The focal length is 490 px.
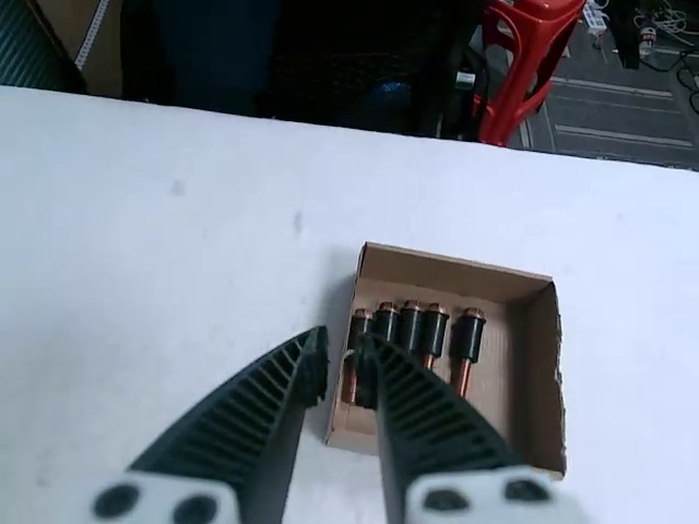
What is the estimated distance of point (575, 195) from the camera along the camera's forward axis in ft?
1.564

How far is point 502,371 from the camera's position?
0.380 metres

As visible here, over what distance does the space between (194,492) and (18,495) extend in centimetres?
32.4

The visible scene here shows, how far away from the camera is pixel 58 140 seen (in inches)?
17.22

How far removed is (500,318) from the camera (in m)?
0.402

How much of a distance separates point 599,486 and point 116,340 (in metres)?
0.367

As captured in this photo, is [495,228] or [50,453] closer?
[50,453]

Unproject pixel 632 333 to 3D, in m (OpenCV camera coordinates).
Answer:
(0.230, 0.060, 0.419)

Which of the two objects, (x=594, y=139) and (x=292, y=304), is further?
(x=594, y=139)

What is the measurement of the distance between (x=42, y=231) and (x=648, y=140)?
5.203 feet

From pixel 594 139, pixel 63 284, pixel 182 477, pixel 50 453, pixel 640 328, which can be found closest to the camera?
pixel 182 477

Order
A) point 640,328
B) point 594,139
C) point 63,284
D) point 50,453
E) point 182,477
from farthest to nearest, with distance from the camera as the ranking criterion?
point 594,139 → point 640,328 → point 63,284 → point 50,453 → point 182,477

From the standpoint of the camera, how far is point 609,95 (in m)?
1.549

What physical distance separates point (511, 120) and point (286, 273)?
41.21 inches

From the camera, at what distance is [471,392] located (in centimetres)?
37.1

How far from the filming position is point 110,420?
1.103 ft

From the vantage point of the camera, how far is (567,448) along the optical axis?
368 millimetres

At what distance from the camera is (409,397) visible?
0.337 ft

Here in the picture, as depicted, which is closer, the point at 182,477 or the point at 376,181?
the point at 182,477

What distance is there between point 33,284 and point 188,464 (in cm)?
36.5

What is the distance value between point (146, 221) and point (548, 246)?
13.72 inches

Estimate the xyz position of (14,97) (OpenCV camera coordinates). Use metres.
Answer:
(-0.321, -0.153, 0.456)

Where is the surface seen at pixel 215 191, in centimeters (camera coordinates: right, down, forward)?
(-12.6, -6.1, 42.8)
